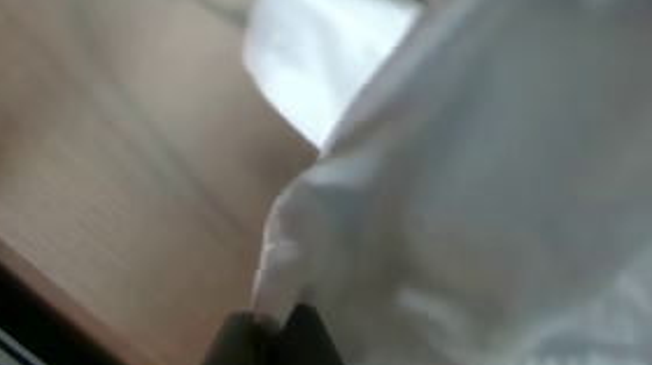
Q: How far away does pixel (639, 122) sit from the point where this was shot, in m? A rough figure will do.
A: 0.19 metres
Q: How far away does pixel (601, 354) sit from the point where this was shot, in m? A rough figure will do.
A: 0.21 metres
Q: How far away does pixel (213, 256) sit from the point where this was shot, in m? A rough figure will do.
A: 0.31 metres
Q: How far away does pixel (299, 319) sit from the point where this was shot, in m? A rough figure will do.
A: 0.09 metres
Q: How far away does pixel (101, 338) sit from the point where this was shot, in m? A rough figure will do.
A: 0.36 metres
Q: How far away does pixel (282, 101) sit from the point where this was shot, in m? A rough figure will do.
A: 0.21 metres
